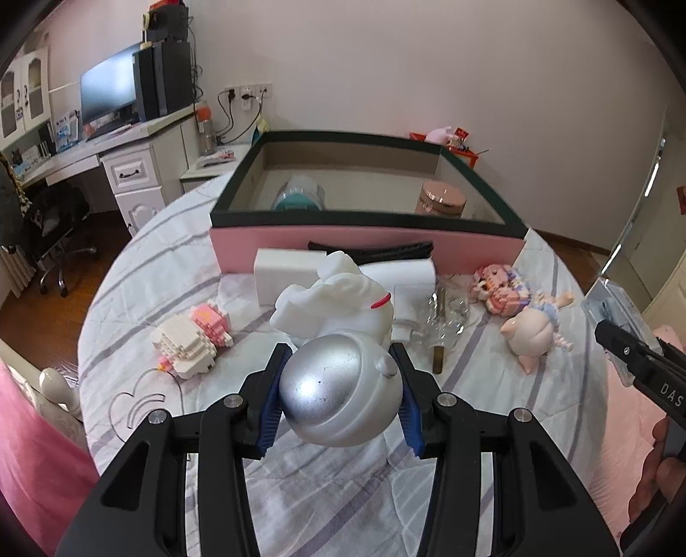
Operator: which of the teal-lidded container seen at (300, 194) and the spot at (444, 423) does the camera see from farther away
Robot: teal-lidded container seen at (300, 194)
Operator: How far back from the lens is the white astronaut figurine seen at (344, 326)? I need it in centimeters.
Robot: 10.0
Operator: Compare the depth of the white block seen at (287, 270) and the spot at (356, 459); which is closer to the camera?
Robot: spot at (356, 459)
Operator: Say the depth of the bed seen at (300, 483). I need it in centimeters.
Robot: 10.8
